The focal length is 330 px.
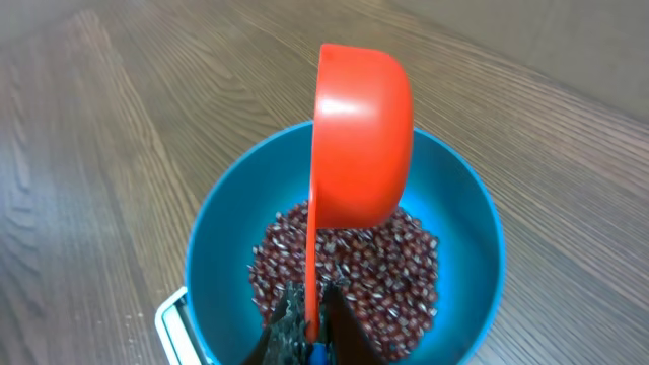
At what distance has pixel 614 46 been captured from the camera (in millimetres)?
282

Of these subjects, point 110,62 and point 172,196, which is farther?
point 110,62

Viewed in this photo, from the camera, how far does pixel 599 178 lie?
0.270m

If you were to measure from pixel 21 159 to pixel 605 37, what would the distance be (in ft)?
2.200

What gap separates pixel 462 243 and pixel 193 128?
336mm

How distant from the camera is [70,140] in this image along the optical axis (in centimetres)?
43.9

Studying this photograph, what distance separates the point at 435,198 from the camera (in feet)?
0.705

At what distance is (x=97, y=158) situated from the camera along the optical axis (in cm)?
40.7

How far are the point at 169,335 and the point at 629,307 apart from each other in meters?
0.323

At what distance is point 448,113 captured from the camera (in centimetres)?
34.1

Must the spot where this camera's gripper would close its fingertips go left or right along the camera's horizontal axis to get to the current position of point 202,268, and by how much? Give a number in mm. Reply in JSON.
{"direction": "left", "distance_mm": 68}

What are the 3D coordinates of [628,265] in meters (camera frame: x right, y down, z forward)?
(0.217, 0.060, 0.231)

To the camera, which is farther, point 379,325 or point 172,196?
point 172,196

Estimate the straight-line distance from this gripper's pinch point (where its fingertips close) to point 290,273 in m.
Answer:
0.125

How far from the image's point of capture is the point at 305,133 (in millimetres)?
227

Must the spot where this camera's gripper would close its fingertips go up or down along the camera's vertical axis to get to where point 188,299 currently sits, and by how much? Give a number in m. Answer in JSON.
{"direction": "down", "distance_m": 0.026}

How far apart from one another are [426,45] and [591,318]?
33.0 cm

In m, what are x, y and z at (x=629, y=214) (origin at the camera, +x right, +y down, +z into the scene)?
(0.236, 0.026, 0.250)

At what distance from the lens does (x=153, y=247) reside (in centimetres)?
31.5

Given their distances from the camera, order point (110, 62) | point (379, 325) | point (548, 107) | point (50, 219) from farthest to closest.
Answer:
point (110, 62) → point (50, 219) → point (548, 107) → point (379, 325)

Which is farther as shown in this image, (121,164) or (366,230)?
(121,164)

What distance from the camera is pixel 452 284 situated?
0.642ft

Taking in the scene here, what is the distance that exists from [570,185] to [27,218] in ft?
1.807

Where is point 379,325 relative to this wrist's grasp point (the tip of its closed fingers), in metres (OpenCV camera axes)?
(0.034, 0.050, 0.098)

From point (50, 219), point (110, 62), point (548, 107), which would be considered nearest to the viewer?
point (548, 107)

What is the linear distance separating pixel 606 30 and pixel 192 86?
45.9 centimetres

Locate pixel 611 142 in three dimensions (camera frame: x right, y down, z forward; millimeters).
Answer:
(255, -34, 287)
